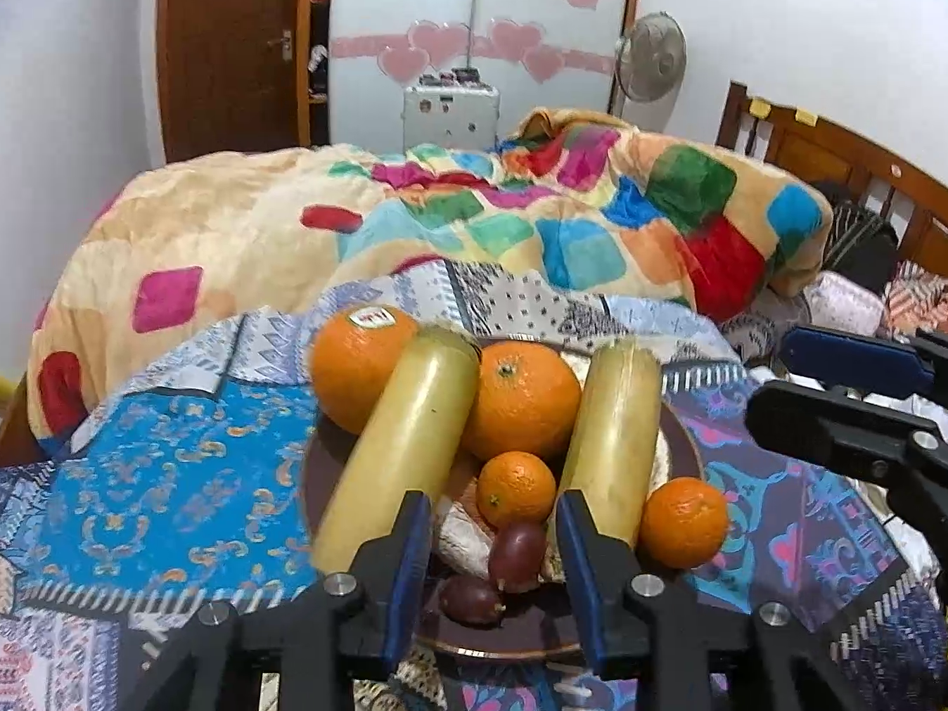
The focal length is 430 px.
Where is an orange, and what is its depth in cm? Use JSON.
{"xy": [359, 344], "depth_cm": 18.5}
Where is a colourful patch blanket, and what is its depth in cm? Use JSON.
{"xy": [734, 231], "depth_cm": 52.3}
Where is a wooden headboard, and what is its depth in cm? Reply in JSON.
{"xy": [801, 141], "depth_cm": 95.9}
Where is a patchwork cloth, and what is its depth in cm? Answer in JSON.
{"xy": [168, 503], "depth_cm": 17.6}
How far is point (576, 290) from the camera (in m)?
0.50
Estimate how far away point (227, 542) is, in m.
0.17
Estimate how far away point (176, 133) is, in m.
1.58
